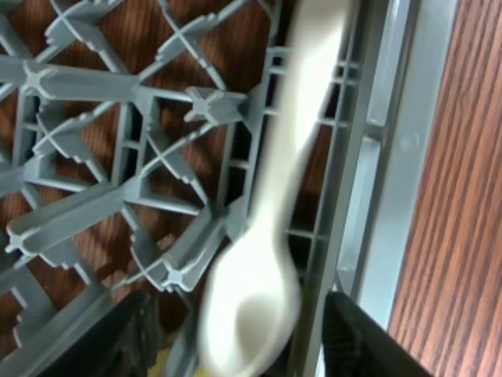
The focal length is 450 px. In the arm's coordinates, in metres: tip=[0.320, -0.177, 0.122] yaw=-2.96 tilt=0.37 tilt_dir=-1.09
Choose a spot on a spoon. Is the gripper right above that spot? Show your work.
Spoon: pixel (276, 195)
Spot straight below the gripper: (264, 205)
Gap right in the image ≈ 0.005 m
Gap up in the image ≈ 0.004 m
Image right, in the arm's axes = (cos(yaw), sin(yaw)) = (cos(-2.96), sin(-2.96)) = (-0.984, -0.181)
Image up, in the arm's axes = (-sin(yaw), cos(yaw)) = (0.181, -0.984)
Move = gap right · image right + gap up · image up = 0.005 · (-0.984, -0.181) + 0.004 · (0.181, -0.984) = (-0.004, -0.005) m
New position = tip + move = (0.320, -0.177) + (-0.004, -0.005) = (0.316, -0.182) m
Distance to move = √((-0.004)² + (-0.005)²) = 0.006 m
Lined up (within 0.02 m)? 0.006 < 0.02, so yes
